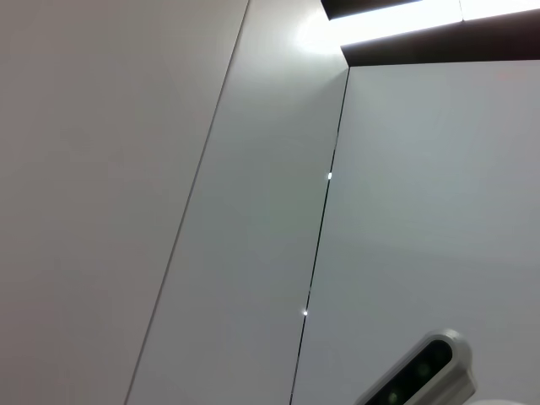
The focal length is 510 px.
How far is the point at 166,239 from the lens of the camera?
1.918 feet

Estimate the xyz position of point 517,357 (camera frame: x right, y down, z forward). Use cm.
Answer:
(38.3, 23.1, 78.6)

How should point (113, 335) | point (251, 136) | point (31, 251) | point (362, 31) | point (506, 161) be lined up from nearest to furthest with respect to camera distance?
point (31, 251) < point (113, 335) < point (251, 136) < point (506, 161) < point (362, 31)

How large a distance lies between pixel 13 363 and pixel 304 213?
615 mm

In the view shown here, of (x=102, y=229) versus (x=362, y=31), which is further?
(x=362, y=31)

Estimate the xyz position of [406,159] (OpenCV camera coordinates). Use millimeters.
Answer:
(279, -90, 1016)

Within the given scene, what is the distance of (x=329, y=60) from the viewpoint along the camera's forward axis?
1.062m

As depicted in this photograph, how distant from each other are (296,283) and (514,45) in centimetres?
195.5

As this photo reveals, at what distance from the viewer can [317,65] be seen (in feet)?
3.290

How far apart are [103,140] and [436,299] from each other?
62.4cm

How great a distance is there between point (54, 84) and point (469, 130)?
2.574ft

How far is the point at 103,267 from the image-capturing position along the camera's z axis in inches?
19.62

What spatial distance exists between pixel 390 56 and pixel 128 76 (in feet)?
7.428

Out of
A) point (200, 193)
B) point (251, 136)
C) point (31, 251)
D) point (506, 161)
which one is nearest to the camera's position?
point (31, 251)

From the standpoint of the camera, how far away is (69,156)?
0.460 metres

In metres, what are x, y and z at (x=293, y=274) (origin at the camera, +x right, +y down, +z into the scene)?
(0.051, 0.124, 0.910)

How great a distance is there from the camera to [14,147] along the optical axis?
16.24 inches

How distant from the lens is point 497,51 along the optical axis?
237.2 centimetres

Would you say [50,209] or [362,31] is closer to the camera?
[50,209]

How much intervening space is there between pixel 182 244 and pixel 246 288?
17.8 centimetres

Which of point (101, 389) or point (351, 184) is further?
point (351, 184)

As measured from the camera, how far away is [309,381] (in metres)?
0.904

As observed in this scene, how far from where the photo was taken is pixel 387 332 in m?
0.883
